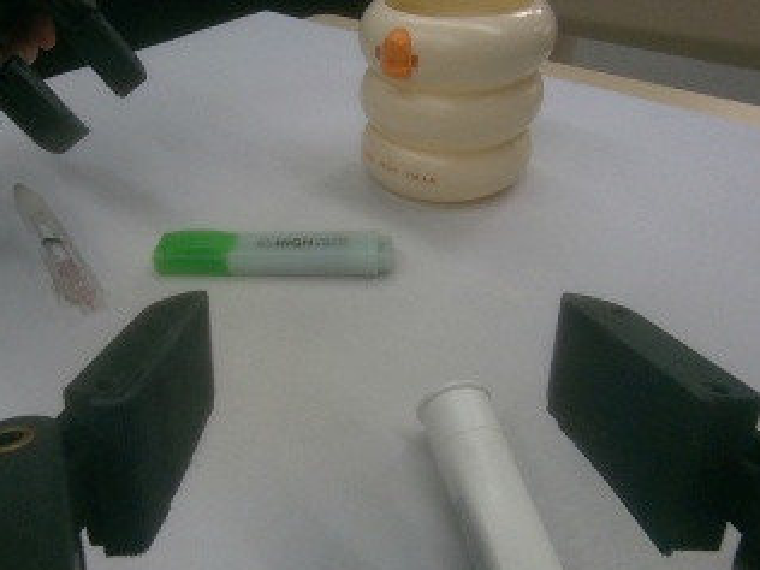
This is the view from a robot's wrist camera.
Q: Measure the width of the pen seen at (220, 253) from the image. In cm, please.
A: 2 cm
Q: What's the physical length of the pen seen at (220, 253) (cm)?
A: 12 cm
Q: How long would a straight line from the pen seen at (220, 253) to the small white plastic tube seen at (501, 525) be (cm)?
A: 18 cm
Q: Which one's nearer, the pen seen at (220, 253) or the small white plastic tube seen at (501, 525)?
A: The small white plastic tube
